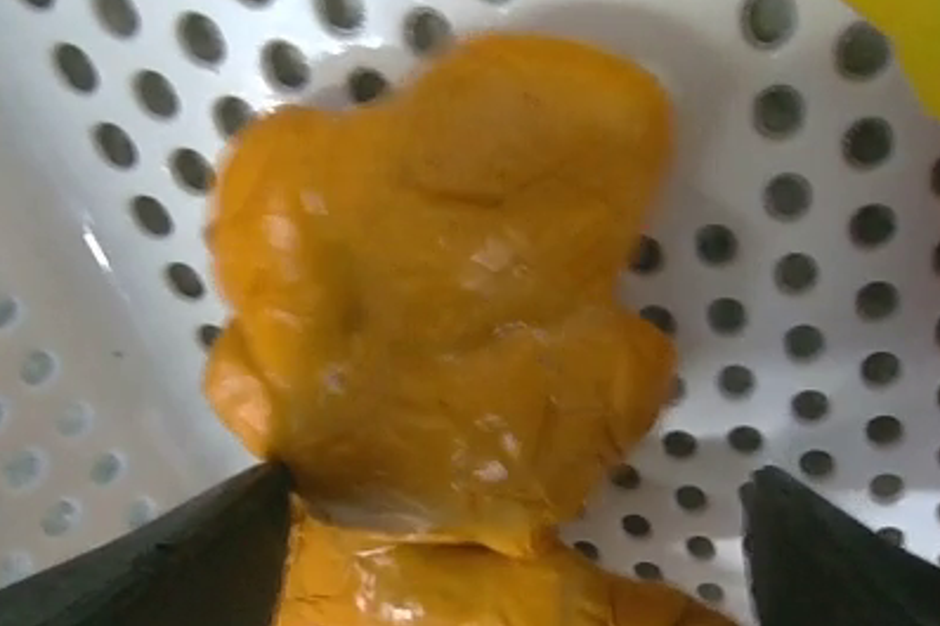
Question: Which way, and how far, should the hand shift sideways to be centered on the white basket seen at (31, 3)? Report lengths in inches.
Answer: Left by 2.6 in

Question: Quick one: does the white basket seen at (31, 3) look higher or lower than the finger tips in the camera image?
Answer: Higher

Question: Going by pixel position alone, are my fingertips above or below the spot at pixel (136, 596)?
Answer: Above

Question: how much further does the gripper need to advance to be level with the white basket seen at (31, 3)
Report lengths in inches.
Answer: ~1.5 in

